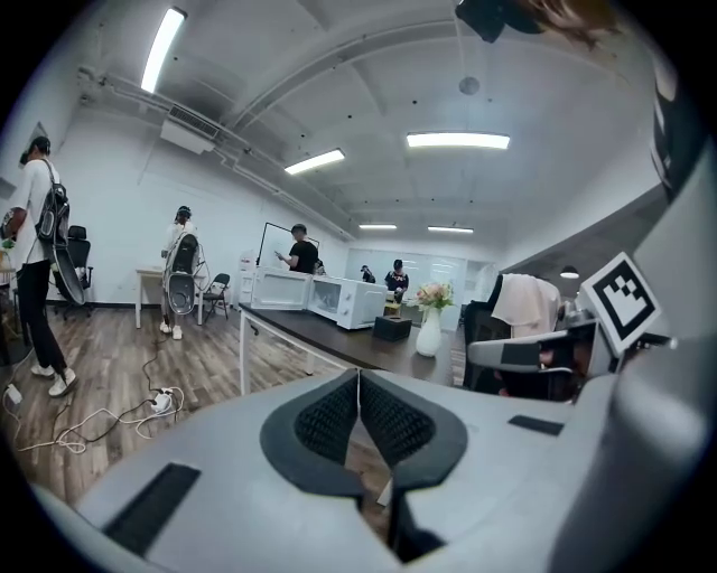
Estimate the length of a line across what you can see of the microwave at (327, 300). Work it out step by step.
Physical span ≈ 78.7 cm
Opposite edges: (253, 287), (383, 310)
Apparent span = √((383 - 253)² + (310 - 287)²) = 132 px
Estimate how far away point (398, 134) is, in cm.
245.8
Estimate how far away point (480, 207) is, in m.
4.103
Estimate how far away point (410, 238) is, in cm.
573.9
